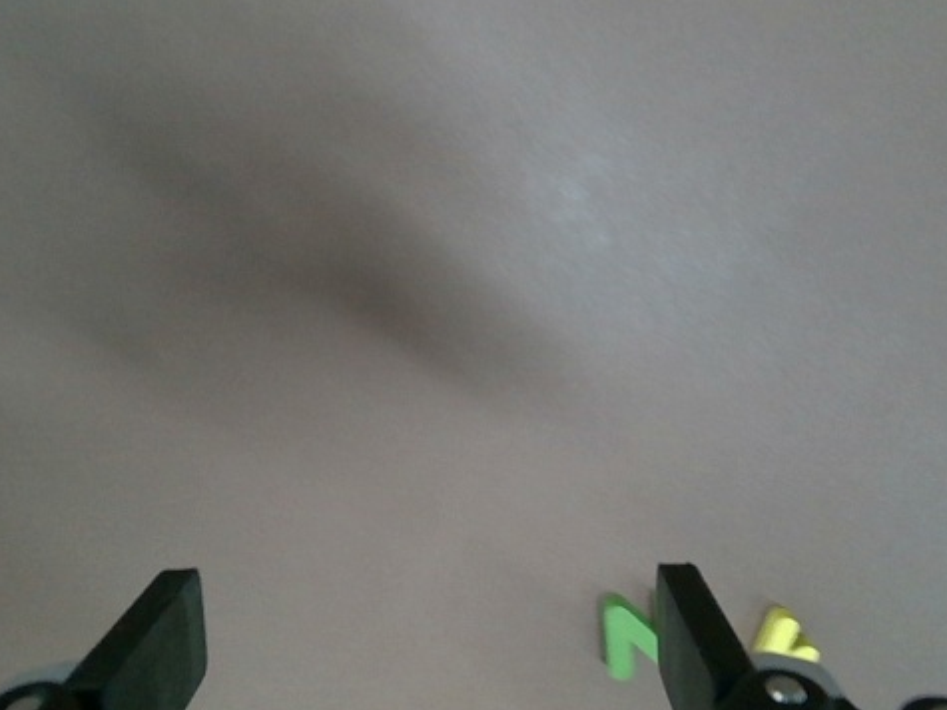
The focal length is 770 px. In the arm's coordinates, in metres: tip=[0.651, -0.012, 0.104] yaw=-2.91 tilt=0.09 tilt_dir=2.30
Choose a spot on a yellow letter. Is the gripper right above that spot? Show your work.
Yellow letter: at (784, 635)
Spot straight below the gripper: (434, 406)
Gap right in the picture ≈ 0.130 m
Gap up in the picture ≈ -0.093 m
Picture right, in the arm's axes = (cos(yaw), sin(yaw)) = (cos(-2.91), sin(-2.91)) = (-0.973, -0.230)
Picture up, in the arm's axes = (-sin(yaw), cos(yaw)) = (0.230, -0.973)
Move = gap right × picture right + gap up × picture up = 0.130 × (-0.973, -0.230) + (-0.093) × (0.230, -0.973) = (-0.148, 0.061) m
Target = tip + move = (0.651, -0.012) + (-0.148, 0.061) = (0.503, 0.049) m
Distance to move = √((-0.148)² + 0.061²) = 0.160 m
Lined up (within 0.02 m)? 0.160 ≥ 0.02, so no
